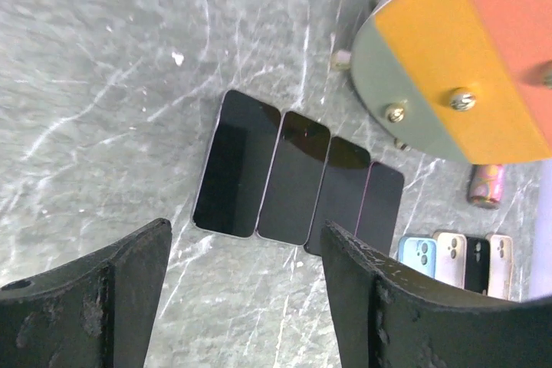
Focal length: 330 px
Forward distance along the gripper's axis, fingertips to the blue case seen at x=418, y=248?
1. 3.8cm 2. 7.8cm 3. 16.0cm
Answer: 3
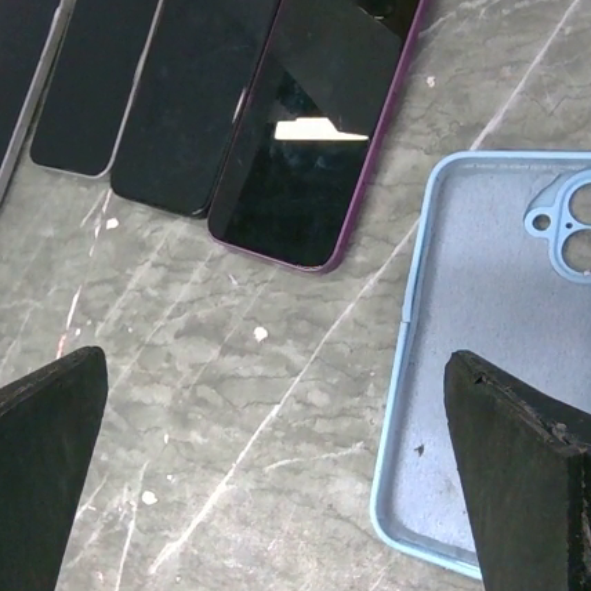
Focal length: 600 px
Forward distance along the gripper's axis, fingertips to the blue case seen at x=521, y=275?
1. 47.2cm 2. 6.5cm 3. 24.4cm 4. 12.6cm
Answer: 2
